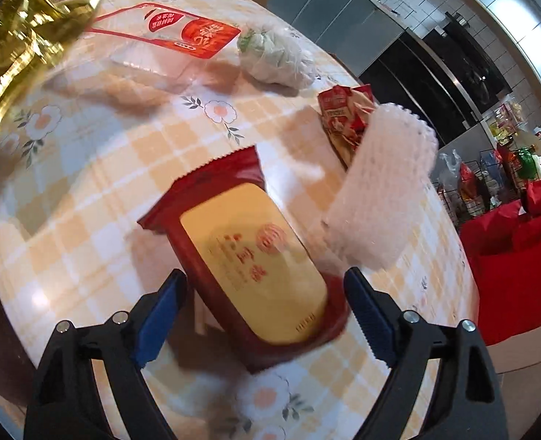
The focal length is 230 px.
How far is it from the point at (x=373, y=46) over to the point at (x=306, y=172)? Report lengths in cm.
Just about 195.6 cm.
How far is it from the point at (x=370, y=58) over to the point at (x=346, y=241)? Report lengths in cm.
Just about 200.7 cm.
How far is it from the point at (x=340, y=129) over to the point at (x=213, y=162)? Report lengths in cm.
Just about 14.0 cm.
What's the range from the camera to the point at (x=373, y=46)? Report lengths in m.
Around 1.305 m.
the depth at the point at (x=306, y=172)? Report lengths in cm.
20.1 cm or so.
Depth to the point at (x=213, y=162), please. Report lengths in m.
Around 0.125 m.
